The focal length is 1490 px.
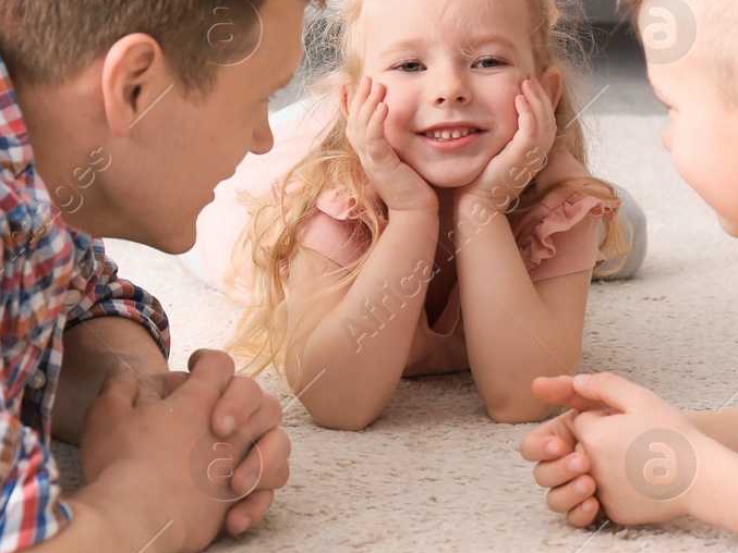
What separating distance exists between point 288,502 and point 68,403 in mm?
186

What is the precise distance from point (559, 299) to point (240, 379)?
13.9 inches

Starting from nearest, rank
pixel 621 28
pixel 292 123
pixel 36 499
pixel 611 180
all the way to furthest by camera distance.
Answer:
pixel 36 499 < pixel 292 123 < pixel 611 180 < pixel 621 28

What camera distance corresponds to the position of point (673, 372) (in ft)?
4.12

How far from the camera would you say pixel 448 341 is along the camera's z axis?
51.1 inches

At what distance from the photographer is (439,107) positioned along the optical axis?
1.17 metres

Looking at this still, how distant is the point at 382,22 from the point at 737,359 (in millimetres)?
419

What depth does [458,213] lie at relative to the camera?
1.20 metres

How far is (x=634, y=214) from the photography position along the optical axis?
1480 millimetres

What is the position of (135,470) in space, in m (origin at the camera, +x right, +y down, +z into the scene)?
(-0.13, 0.11, 0.87)

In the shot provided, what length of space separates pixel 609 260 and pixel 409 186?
388 mm

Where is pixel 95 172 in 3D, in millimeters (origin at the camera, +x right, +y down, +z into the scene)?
(-163, -62, 902)

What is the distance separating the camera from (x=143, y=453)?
2.93 ft

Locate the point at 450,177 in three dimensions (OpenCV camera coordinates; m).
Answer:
(0.07, -0.08, 1.19)

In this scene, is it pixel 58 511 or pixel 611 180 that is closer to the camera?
pixel 58 511

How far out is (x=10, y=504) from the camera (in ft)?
2.35

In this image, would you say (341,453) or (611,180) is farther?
(611,180)

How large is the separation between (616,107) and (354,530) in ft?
4.64

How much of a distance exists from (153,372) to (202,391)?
0.31ft

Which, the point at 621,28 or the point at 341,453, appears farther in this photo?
the point at 621,28

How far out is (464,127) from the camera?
1193mm

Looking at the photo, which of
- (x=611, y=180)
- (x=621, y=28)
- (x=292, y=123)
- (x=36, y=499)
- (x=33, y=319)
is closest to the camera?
(x=36, y=499)

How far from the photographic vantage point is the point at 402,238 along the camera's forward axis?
117 cm
